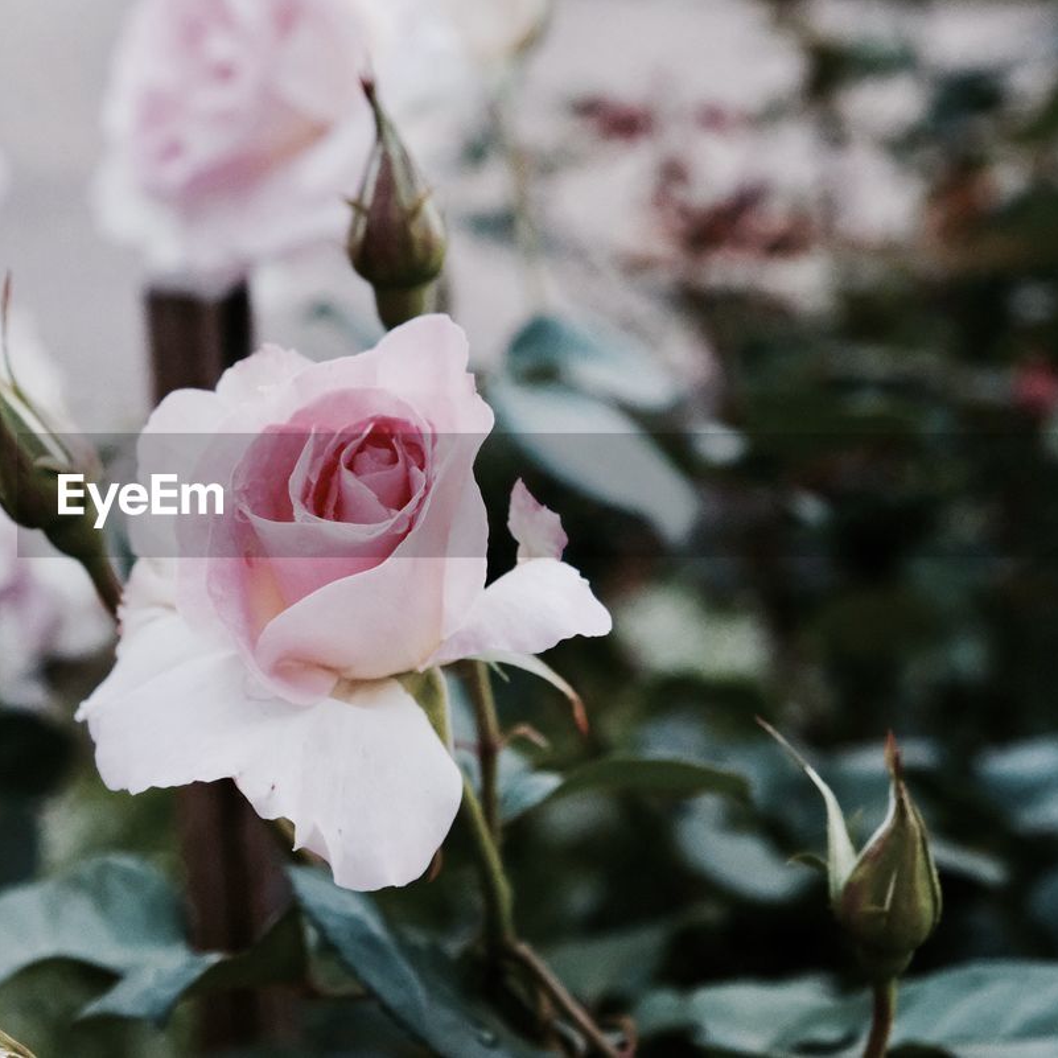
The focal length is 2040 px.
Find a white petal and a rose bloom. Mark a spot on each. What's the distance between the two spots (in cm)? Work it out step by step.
White petal: at (278, 750), depth ≈ 26.6 cm
Rose bloom: at (326, 595), depth ≈ 26.3 cm
Difference across the image ≈ 2.1 cm
Depth difference = 26.6 - 26.3 = 0.3 cm
Distance = √(difference across the image² + depth difference²) = √(2.1² + 0.3²) = 2.1 cm
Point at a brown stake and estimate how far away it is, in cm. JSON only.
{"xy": [221, 812], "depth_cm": 47.0}
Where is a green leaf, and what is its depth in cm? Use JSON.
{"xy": [33, 933], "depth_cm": 33.7}
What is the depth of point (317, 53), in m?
0.385
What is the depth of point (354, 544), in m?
0.266
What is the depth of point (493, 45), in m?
0.496
